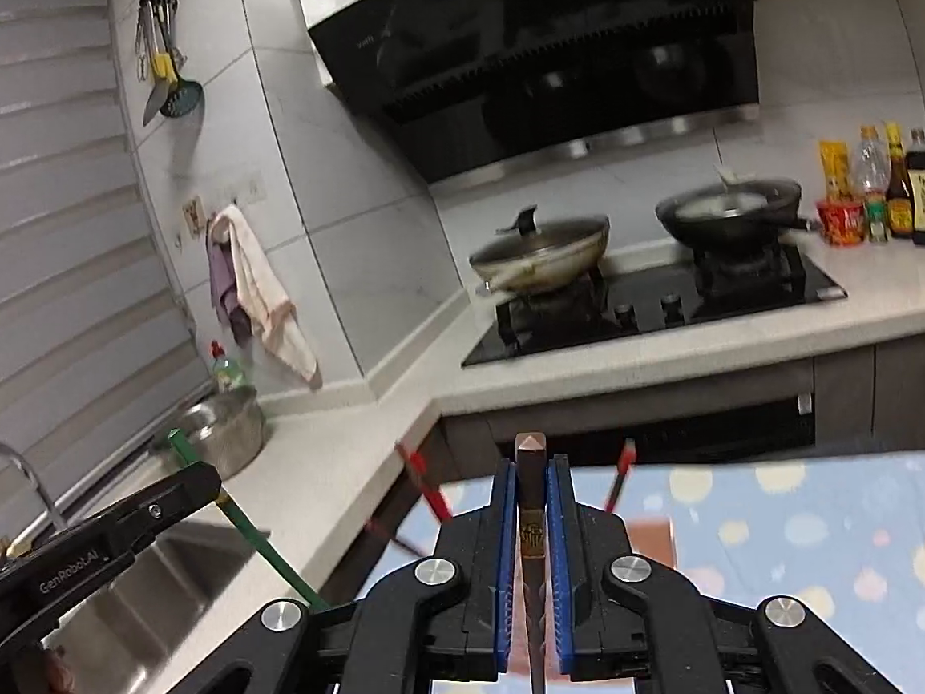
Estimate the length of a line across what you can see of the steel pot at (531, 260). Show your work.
Real span: about 27.2 cm
Edges: (481, 248), (604, 253)
Span in the image = sqrt((604 - 481)^2 + (253 - 248)^2) = 123 px
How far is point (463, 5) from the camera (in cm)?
79.2
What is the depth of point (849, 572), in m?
0.374
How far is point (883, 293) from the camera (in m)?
0.737
